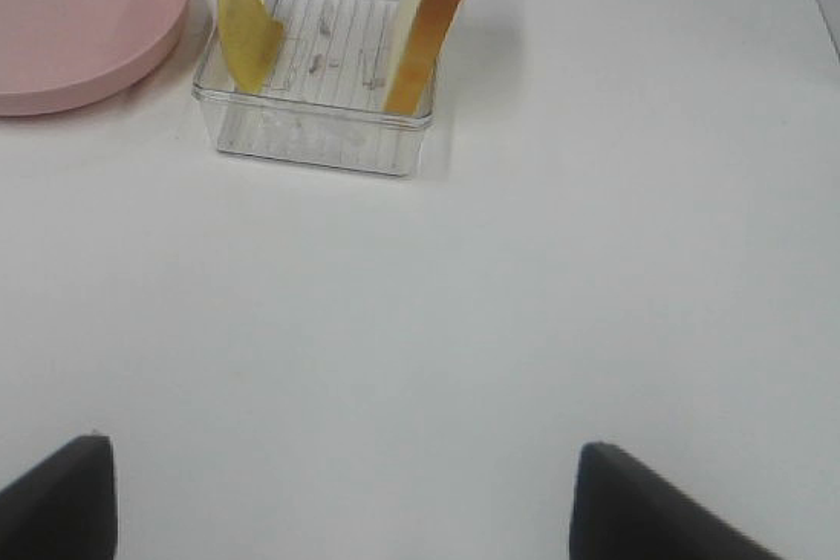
how much do i slide the jaws over and up or down so they're lined up on the cheese at 427,9
Use centimeters. A rough figure will do. Don't use digits.
five centimetres right; seven centimetres up

What is the forward (approach-axis) distance from the jaw tips to the cheese at 427,9 in centimeters? A rough figure will do. Don't use digits.
thirty-three centimetres

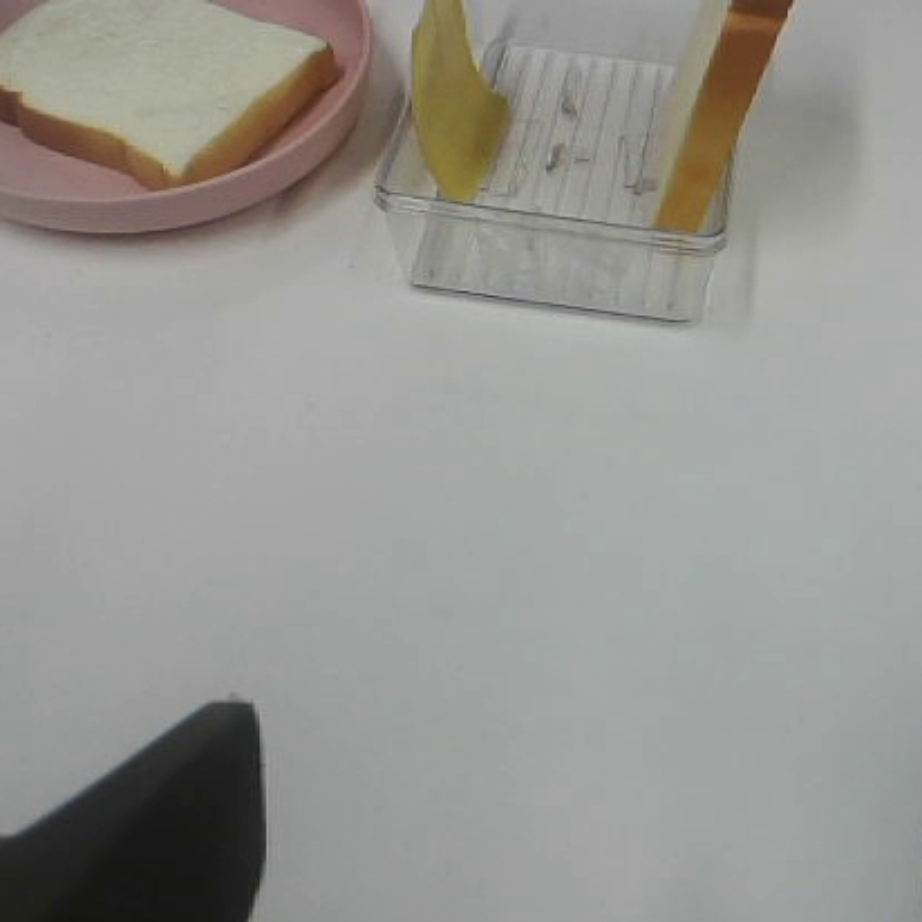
how much do i slide the jaws over and up or down so they're lined up on the bread at 166,90
Use centimeters. A rough figure will do. Don't use digits.
seventeen centimetres left; six centimetres up

What is the forward (approach-axis) distance from the jaw tips to the bread at 166,90 in centimeters? A rough figure will do. Don't use digits.
forty centimetres

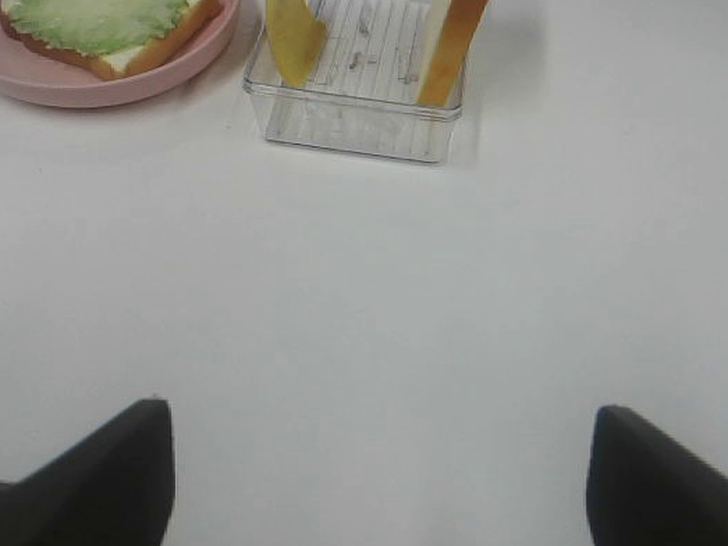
how much do i slide the jaws over and up or down so they're lined up on the bread at 134,60
Use centimeters. A rough figure will do. Don't use digits.
sixteen centimetres left; four centimetres up

What is the forward (approach-axis) distance from the jaw tips to the bread at 134,60 in centimeters? A rough figure will do. Don't use digits.
thirty-eight centimetres

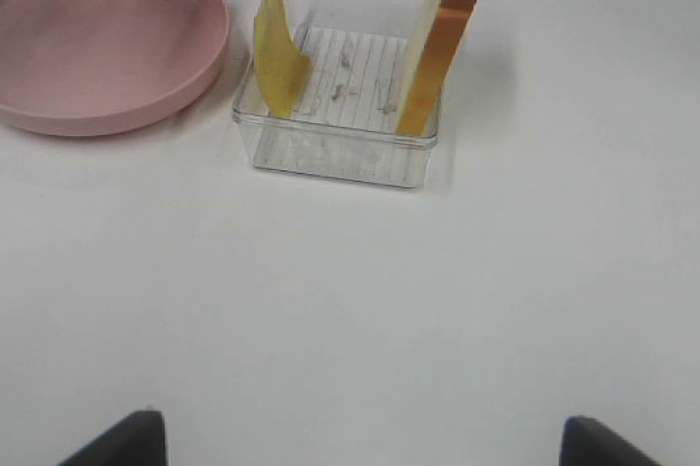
how much do i slide the jaws over and up or down so they're lined up on the cheese at 436,38
Use centimeters. A rough figure will do. Don't use digits.
five centimetres right; seven centimetres up

What is the forward (approach-axis) distance from the jaw tips to the cheese at 436,38 in centimeters? A rough figure will do. Don't use digits.
thirty-three centimetres

